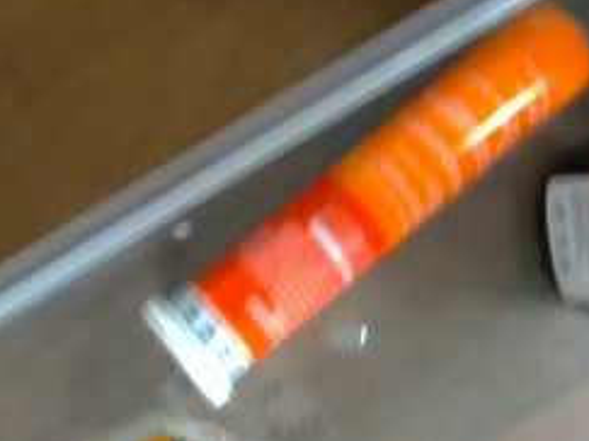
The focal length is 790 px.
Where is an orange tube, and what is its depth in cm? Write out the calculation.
Pixel: (221, 321)
Edge pixels: (177, 359), (588, 39)
Size in the image = √((588 − 177)² + (359 − 39)²) = 521 px
Physical size ≈ 14.5 cm
Distance = focal length × physical size / size in the image = 790 × 14.5 / 521 = 22.0 cm
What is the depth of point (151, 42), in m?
0.23
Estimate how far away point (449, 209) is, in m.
0.24
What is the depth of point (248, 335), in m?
0.21
